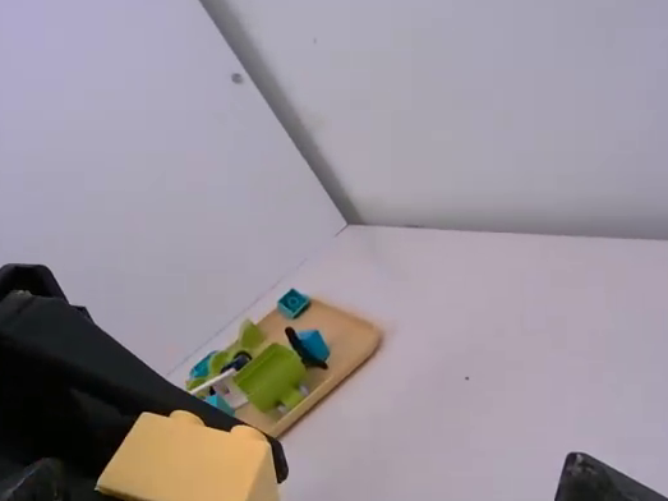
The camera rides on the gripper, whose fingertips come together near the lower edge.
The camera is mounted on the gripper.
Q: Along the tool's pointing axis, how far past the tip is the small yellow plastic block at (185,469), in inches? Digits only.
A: 0.3
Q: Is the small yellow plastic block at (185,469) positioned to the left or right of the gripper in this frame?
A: left
